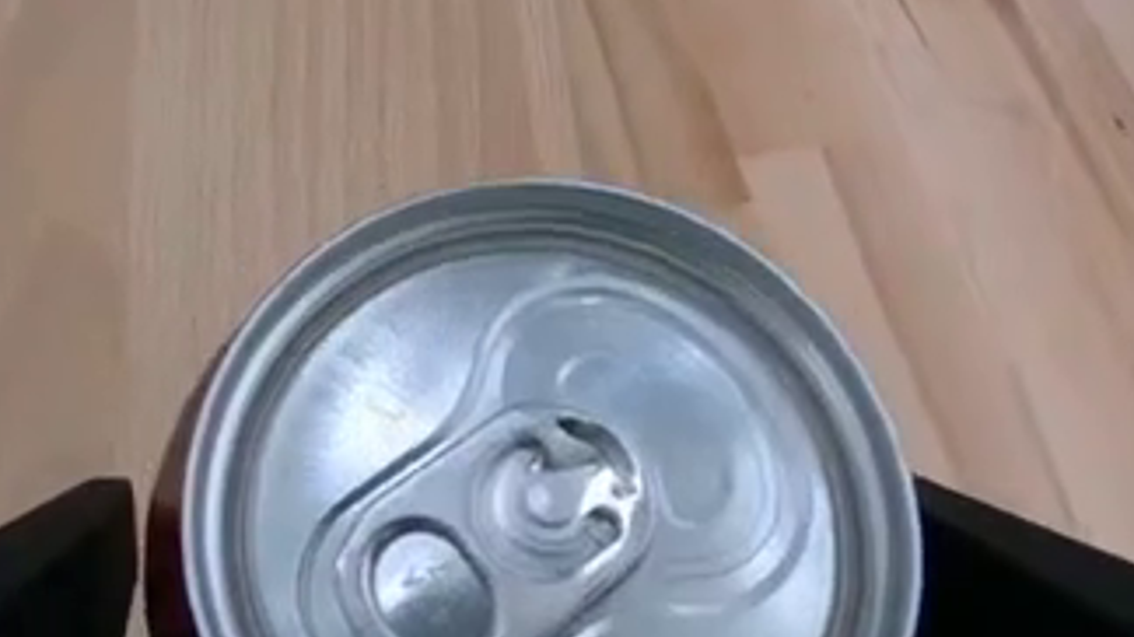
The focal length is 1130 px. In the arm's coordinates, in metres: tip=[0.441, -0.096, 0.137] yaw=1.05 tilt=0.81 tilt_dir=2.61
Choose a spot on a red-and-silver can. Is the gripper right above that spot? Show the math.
Red-and-silver can: at (533, 519)
Spot straight below the gripper: (514, 514)
Error right in the picture ≈ -0.001 m
Error up in the picture ≈ -0.008 m
Picture right, in the arm's axes = (cos(yaw), sin(yaw)) = (cos(1.05), sin(1.05)) = (0.498, 0.867)
Picture up, in the arm's axes = (-sin(yaw), cos(yaw)) = (-0.867, 0.498)
Move = error right * picture right + error up * picture up = -0.001 * (0.498, 0.867) + (-0.008) * (-0.867, 0.498) = (0.006, -0.005) m
New position = tip + move = (0.441, -0.096) + (0.006, -0.005) = (0.447, -0.101) m
Length of the move = sqrt(0.006^2 + (-0.005)^2) = 0.008 m
Lined up (within 0.02 m)? 0.008 < 0.02, so yes
